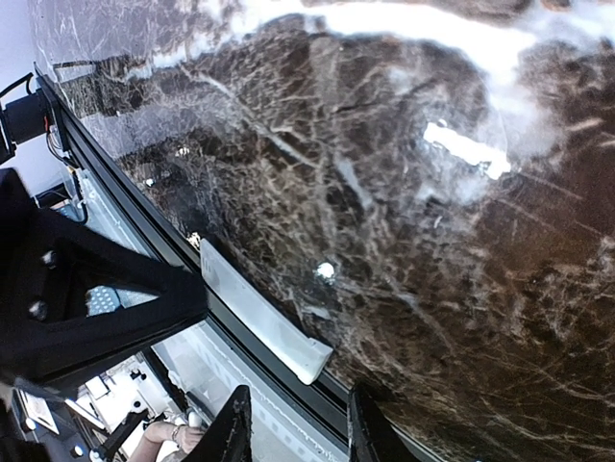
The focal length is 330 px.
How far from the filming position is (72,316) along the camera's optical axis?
0.365 feet

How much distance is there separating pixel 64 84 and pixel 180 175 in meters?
0.235

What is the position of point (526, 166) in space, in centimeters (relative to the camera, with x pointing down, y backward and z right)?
(-0.9, -3.6, 3.0)

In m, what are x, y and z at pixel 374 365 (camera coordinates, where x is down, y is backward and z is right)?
(0.035, -0.081, 0.020)

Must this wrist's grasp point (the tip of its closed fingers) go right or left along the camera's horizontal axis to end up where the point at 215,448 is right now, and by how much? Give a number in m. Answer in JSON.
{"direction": "left", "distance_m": 0.019}

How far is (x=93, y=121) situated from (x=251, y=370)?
18.7 cm

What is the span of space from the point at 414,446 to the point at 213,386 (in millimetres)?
207

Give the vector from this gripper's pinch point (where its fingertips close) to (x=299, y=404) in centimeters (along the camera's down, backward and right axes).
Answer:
(2.6, -4.2, 0.0)

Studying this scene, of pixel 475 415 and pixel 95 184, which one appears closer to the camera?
pixel 475 415

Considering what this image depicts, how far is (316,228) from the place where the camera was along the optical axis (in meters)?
0.072

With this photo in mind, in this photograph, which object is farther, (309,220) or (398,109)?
(309,220)

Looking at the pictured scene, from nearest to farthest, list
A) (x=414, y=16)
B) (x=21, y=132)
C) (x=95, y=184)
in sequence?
1. (x=414, y=16)
2. (x=95, y=184)
3. (x=21, y=132)

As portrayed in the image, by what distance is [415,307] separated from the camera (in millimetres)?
62

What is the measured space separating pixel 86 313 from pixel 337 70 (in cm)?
13.6

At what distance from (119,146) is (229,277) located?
104mm

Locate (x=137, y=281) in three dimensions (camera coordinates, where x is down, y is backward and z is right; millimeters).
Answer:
(19, -117, -62)

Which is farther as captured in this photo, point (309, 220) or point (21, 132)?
point (21, 132)

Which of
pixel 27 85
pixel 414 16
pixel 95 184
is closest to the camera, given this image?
pixel 414 16

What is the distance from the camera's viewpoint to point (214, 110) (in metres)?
0.080

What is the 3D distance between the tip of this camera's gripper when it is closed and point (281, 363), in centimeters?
3.5

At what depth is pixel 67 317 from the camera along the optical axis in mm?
108

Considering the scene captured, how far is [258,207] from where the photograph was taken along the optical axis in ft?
0.281

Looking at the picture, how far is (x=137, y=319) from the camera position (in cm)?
10.2

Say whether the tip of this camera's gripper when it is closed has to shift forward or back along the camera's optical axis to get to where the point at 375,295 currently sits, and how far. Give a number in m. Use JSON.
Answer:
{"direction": "back", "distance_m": 0.025}

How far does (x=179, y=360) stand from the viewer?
34.1 centimetres

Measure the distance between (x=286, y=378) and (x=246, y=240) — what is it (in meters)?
0.069

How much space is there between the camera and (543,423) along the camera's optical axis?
0.048 meters
